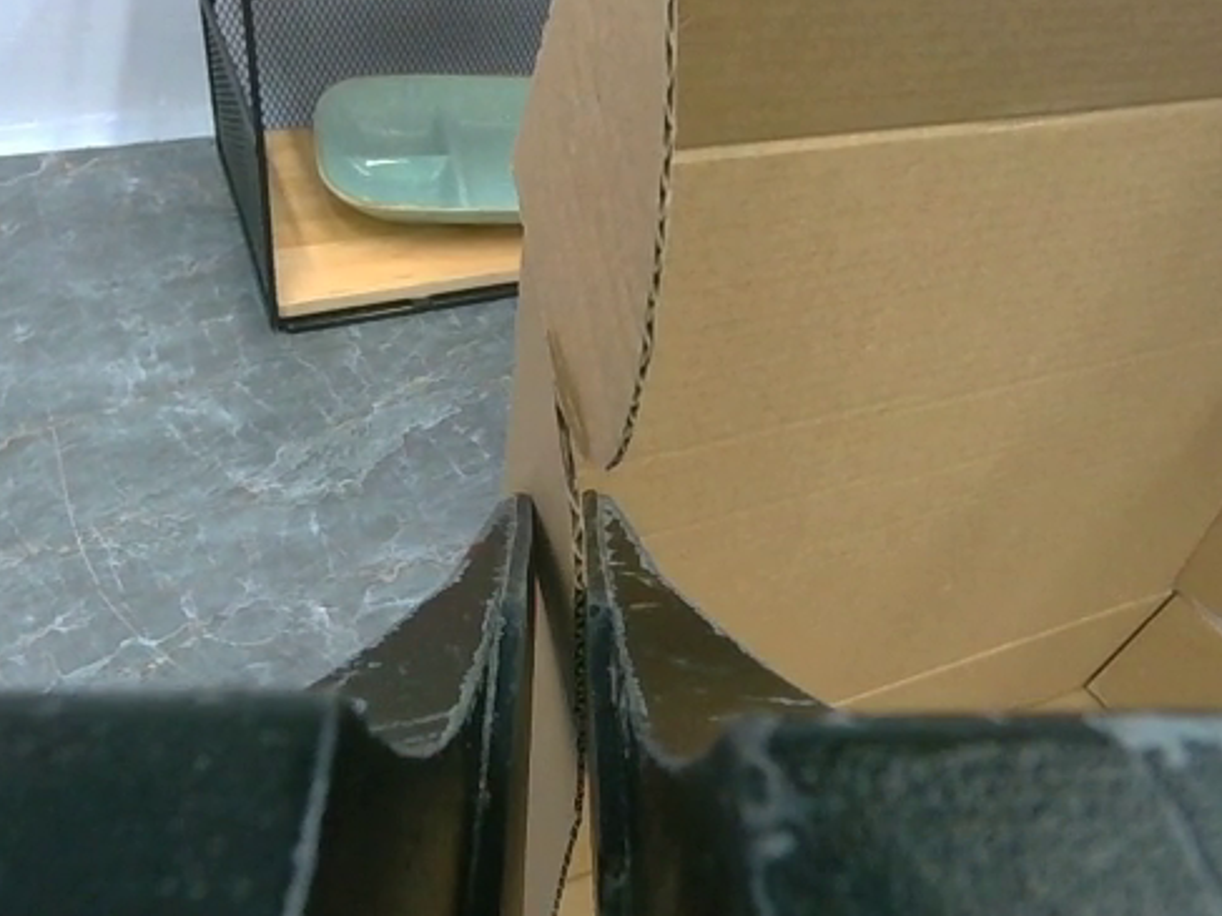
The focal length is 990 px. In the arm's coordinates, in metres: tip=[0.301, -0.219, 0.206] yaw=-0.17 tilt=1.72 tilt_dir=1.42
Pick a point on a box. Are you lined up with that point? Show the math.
Box: pixel (942, 151)
Going straight down, the gripper lands at: (562, 522)
Offset right in the picture ≈ 0.059 m
Offset up in the picture ≈ 0.053 m
Picture right, in the arm's axes = (cos(yaw), sin(yaw)) = (cos(-0.17), sin(-0.17)) = (0.986, -0.169)
Picture up, in the arm's axes = (-sin(yaw), cos(yaw)) = (0.169, 0.986)
Move = offset right * picture right + offset up * picture up = 0.059 * (0.986, -0.169) + 0.053 * (0.169, 0.986) = (0.067, 0.042) m
New position = tip + move = (0.301, -0.219) + (0.067, 0.042) = (0.368, -0.177) m
Length of the move = sqrt(0.067^2 + 0.042^2) = 0.079 m
Lined up (within 0.02 m)? 0.079 >= 0.02, so no
